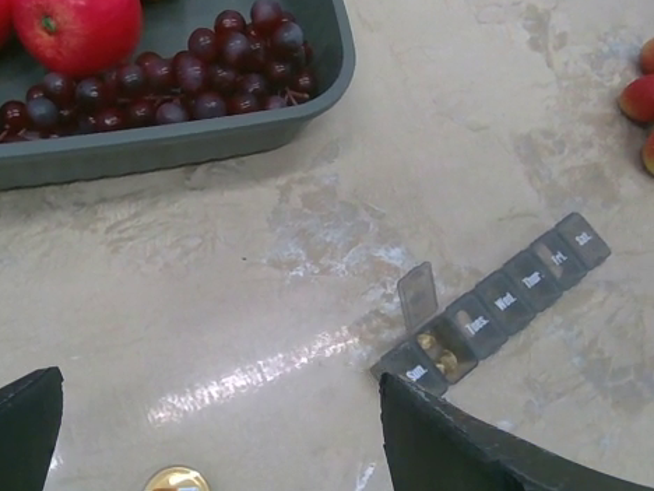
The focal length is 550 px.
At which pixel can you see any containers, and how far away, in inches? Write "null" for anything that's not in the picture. (506, 297), 14 in
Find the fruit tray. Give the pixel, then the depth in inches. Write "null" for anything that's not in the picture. (143, 157), 14 in
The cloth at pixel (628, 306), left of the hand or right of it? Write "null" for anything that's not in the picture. null
